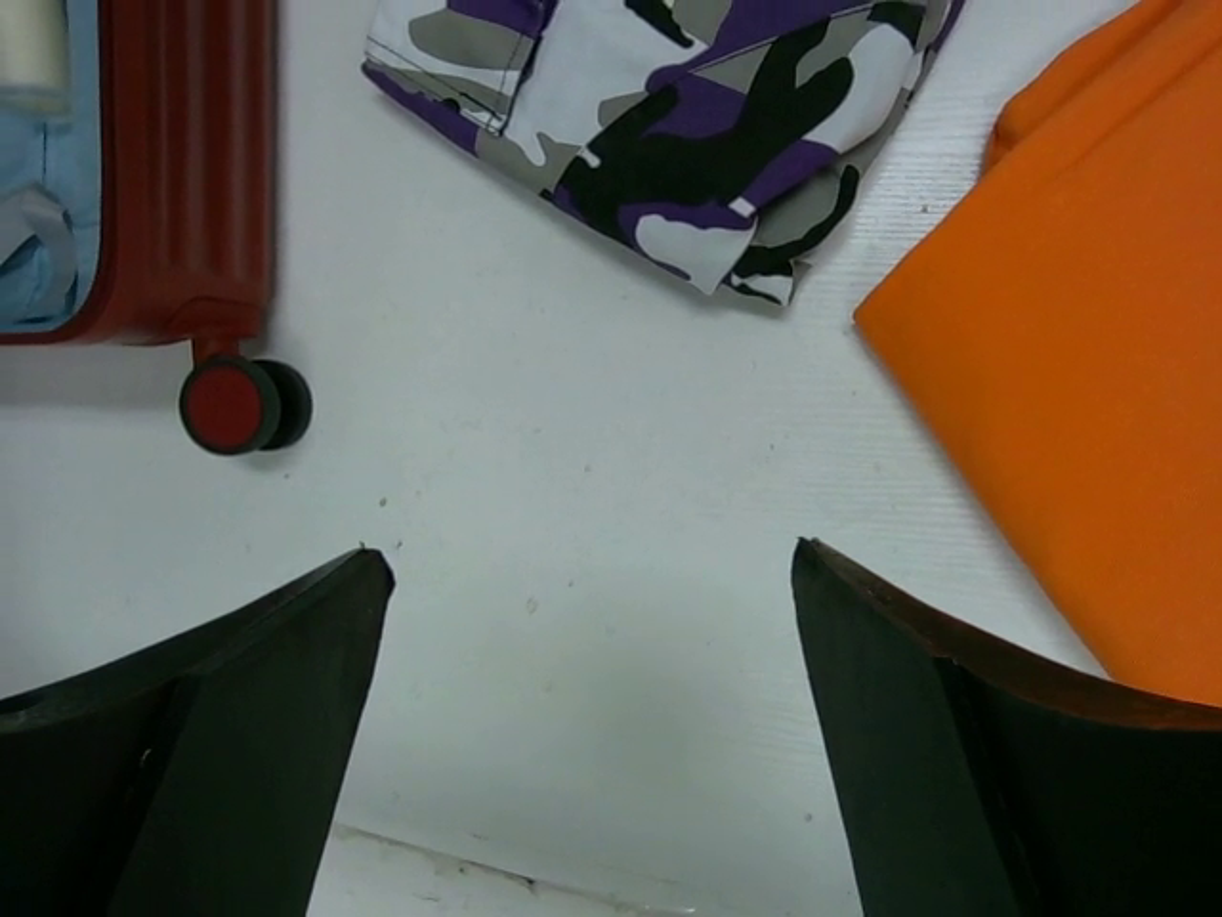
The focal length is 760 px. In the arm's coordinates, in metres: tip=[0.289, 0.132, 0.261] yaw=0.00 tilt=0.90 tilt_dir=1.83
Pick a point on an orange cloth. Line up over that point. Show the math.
Orange cloth: pixel (1051, 325)
Going straight down, the gripper lands at: (754, 497)
Gap right in the image ≈ 0.124 m
Gap up in the image ≈ 0.071 m
Image right, in the arm's axes = (cos(yaw), sin(yaw)) = (cos(0.00), sin(0.00)) = (1.000, 0.000)
Image up, in the arm's axes = (-sin(yaw), cos(yaw)) = (0.000, 1.000)
Move = gap right × image right + gap up × image up = 0.124 × (1.000, 0.000) + 0.071 × (0.000, 1.000) = (0.124, 0.071) m
Target = tip + move = (0.289, 0.132) + (0.124, 0.071) = (0.413, 0.203) m
Length of the move = √(0.124² + 0.071²) = 0.143 m
Lined up before moving (within 0.02 m)? 0.143 ≥ 0.02, so no
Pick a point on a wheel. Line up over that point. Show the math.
Wheel: pixel (243, 405)
Going straight down, the gripper lands at: (754, 497)
Gap right in the image ≈ -0.268 m
Gap up in the image ≈ 0.050 m
Image right, in the arm's axes = (cos(yaw), sin(yaw)) = (cos(0.00), sin(0.00)) = (1.000, 0.000)
Image up, in the arm's axes = (-sin(yaw), cos(yaw)) = (0.000, 1.000)
Move = gap right × image right + gap up × image up = -0.268 × (1.000, 0.000) + 0.050 × (0.000, 1.000) = (-0.268, 0.050) m
Target = tip + move = (0.289, 0.132) + (-0.268, 0.050) = (0.021, 0.182) m
Length of the move = √((-0.268)² + 0.050²) = 0.273 m
Lined up before moving (within 0.02 m)? 0.273 ≥ 0.02, so no
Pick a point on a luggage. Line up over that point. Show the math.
Luggage: pixel (138, 191)
Going straight down, the gripper lands at: (754, 497)
Gap right in the image ≈ -0.262 m
Gap up in the image ≈ 0.143 m
Image right, in the arm's axes = (cos(yaw), sin(yaw)) = (cos(0.00), sin(0.00)) = (1.000, 0.000)
Image up, in the arm's axes = (-sin(yaw), cos(yaw)) = (0.000, 1.000)
Move = gap right × image right + gap up × image up = -0.262 × (1.000, 0.000) + 0.143 × (0.000, 1.000) = (-0.262, 0.143) m
Target = tip + move = (0.289, 0.132) + (-0.262, 0.143) = (0.027, 0.275) m
Length of the move = √((-0.262)² + 0.143²) = 0.298 m
Lined up before moving (within 0.02 m)? 0.298 ≥ 0.02, so no
